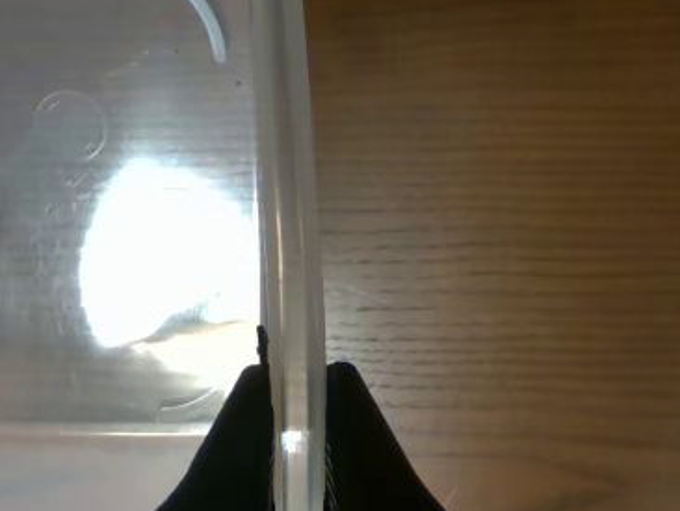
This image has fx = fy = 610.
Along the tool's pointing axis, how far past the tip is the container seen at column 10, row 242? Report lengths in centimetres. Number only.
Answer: 8.8
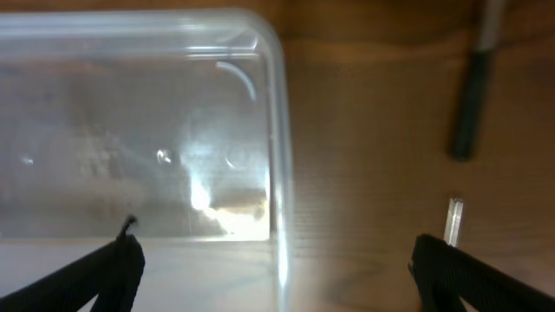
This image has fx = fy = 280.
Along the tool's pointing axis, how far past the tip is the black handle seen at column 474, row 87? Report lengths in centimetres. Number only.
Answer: 13.4
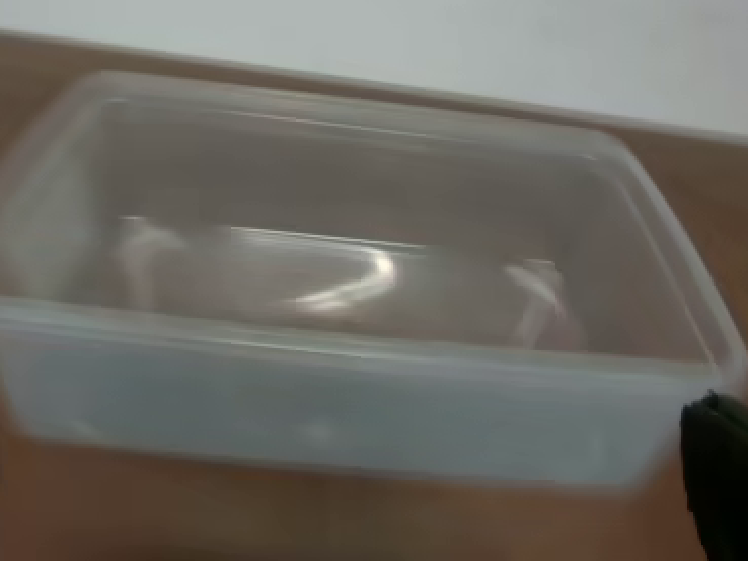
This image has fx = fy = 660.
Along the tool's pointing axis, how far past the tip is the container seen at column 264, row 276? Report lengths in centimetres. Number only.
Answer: 27.5
